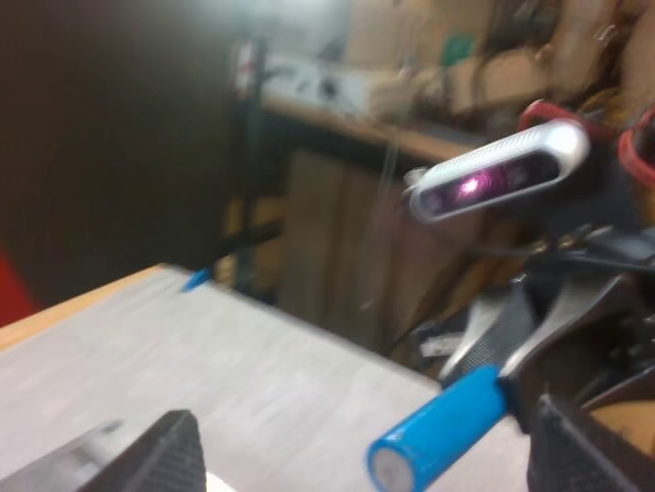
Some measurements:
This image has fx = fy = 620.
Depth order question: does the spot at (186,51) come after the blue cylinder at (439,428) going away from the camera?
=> yep
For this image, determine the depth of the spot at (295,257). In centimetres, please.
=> ~173.8 centimeters
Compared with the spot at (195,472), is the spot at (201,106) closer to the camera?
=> nope
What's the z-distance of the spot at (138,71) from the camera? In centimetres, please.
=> ~110.2 centimeters
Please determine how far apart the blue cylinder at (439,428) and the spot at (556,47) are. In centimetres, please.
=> ~108.8 centimeters
